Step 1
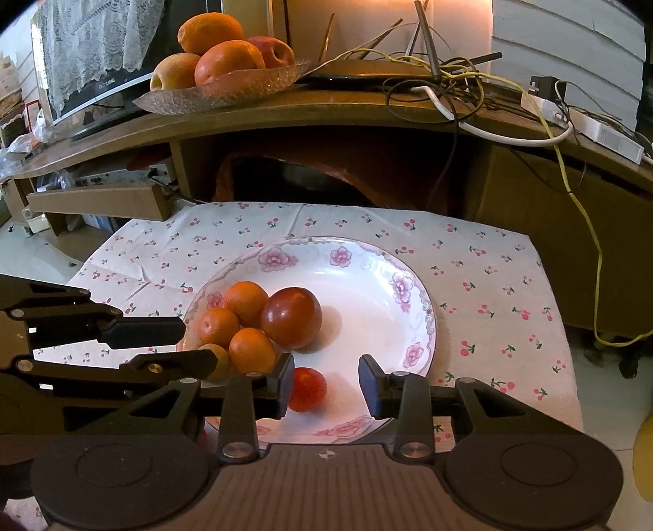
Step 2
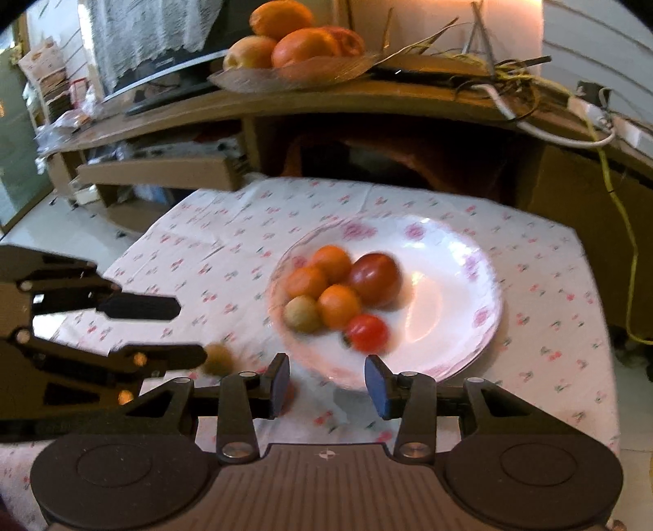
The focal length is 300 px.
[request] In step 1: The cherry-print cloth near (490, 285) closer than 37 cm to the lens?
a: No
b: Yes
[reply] b
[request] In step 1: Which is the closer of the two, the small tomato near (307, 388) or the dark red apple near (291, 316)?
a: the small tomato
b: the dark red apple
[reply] a
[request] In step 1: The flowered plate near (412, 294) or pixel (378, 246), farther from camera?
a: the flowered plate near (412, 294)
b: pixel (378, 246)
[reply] b
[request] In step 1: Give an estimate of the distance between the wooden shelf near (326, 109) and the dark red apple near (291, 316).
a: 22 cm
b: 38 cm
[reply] a
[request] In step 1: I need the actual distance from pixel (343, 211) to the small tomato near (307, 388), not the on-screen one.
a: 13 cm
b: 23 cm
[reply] b
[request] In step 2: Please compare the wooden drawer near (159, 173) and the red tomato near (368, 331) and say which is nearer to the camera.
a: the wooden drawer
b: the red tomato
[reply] b
